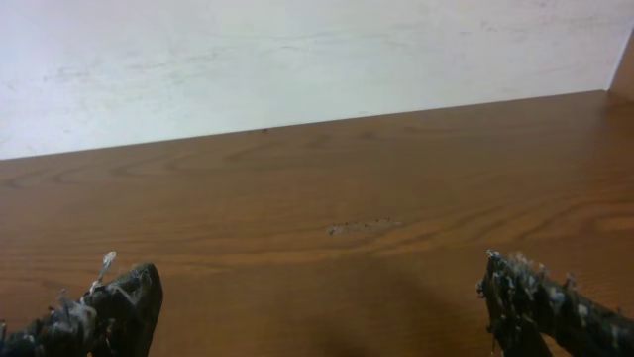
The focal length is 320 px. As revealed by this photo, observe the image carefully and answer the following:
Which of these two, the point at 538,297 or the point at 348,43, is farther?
the point at 348,43

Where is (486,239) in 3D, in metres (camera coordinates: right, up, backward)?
(0.173, -0.062, -0.319)

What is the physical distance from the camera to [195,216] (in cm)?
40.3

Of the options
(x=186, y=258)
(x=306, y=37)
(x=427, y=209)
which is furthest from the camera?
(x=306, y=37)

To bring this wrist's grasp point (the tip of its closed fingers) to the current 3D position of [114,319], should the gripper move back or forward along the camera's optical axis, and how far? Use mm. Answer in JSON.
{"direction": "back", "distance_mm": 21}

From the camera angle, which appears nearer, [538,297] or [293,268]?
[538,297]

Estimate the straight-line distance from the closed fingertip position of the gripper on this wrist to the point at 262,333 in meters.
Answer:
0.20

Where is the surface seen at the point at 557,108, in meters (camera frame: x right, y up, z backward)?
(0.422, 0.119, -0.553)

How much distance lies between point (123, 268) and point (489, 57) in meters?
0.63

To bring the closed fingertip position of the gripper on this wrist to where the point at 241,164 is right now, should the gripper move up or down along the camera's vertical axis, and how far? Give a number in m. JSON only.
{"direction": "up", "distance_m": 0.055}

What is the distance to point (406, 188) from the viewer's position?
40.4 centimetres

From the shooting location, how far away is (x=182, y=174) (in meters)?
0.50

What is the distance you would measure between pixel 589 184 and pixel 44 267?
2.070ft

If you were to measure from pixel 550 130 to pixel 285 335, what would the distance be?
0.49 metres

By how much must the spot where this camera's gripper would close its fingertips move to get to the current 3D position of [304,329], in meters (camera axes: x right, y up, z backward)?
(-0.007, -0.089, -0.166)

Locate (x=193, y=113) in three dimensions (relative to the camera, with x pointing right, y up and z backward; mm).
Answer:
(-221, 117, -589)

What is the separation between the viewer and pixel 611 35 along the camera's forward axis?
1.768 feet

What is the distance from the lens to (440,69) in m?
0.56

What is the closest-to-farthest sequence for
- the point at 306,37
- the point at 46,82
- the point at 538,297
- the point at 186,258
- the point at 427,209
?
the point at 538,297 → the point at 186,258 → the point at 427,209 → the point at 306,37 → the point at 46,82

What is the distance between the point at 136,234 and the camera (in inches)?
15.16

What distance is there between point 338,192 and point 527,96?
1.453 ft

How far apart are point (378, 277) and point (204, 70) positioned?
0.45 metres

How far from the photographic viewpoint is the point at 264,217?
1.266 feet

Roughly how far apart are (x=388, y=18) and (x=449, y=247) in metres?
0.38

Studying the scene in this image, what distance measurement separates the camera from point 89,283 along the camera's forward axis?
32.8 centimetres

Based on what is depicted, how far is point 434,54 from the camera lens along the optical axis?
54.4 centimetres

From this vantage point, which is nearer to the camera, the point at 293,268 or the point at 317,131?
the point at 293,268
